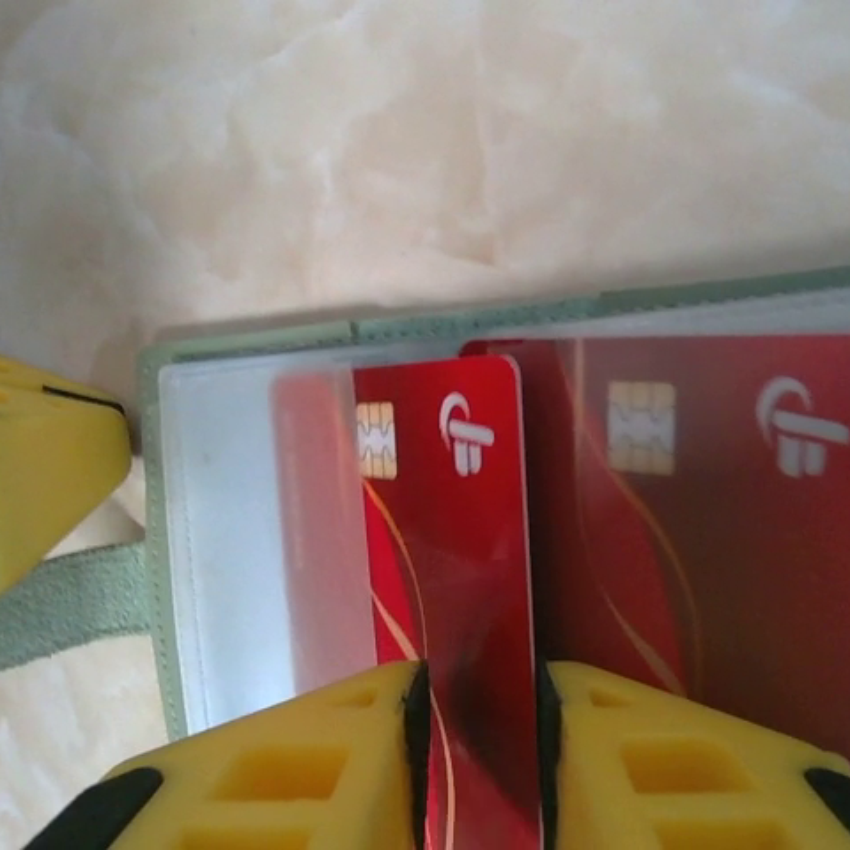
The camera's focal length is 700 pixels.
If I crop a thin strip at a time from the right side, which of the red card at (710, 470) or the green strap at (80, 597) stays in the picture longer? The green strap
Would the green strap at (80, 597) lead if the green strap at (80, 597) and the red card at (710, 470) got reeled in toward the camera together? No
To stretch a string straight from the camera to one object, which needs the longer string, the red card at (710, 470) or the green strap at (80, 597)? The green strap
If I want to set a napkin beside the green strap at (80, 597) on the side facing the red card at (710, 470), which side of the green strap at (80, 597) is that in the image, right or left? Right
